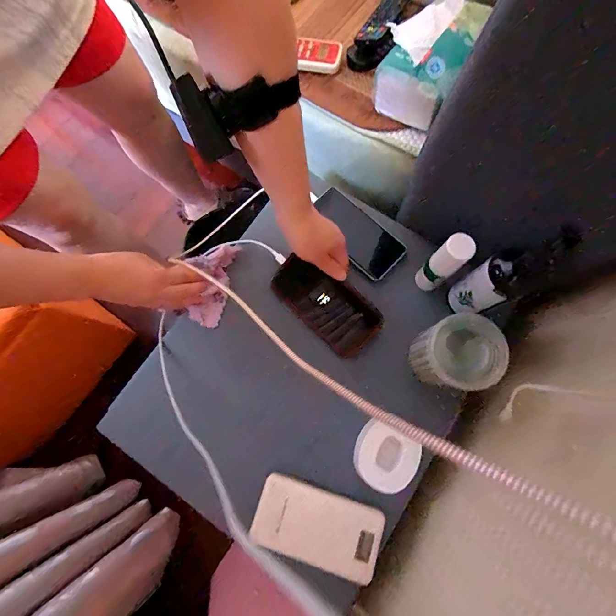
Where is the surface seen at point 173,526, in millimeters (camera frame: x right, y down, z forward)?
(-333, 543, 806)

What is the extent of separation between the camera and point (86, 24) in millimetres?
442

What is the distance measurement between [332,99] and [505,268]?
39.3 centimetres

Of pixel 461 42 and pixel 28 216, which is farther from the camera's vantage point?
pixel 28 216

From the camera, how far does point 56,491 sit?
713 millimetres

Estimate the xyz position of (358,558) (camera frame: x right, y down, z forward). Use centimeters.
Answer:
(6.0, 30.0, 38.9)

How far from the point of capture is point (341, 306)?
46.4cm

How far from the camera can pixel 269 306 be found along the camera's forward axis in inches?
19.33

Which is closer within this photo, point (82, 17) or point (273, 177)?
point (273, 177)

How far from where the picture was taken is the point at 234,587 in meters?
0.719

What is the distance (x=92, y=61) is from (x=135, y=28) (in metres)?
0.205

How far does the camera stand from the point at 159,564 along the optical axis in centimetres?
74.4

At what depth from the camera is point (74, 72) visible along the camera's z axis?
0.477m

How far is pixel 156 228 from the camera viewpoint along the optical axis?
110.3cm

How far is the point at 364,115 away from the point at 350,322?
347 millimetres

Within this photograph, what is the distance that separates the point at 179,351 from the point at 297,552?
304mm

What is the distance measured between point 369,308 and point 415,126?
29.1 cm

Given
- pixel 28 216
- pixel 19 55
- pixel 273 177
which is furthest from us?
pixel 28 216

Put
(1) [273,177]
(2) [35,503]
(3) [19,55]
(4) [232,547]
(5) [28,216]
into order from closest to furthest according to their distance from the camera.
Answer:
(1) [273,177] → (3) [19,55] → (5) [28,216] → (2) [35,503] → (4) [232,547]

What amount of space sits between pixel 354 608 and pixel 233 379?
0.315m

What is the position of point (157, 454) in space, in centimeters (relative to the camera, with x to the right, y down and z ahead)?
(-21.4, 20.9, 46.1)

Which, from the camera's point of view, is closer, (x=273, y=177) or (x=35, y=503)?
(x=273, y=177)

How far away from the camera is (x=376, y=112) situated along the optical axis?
1.713ft
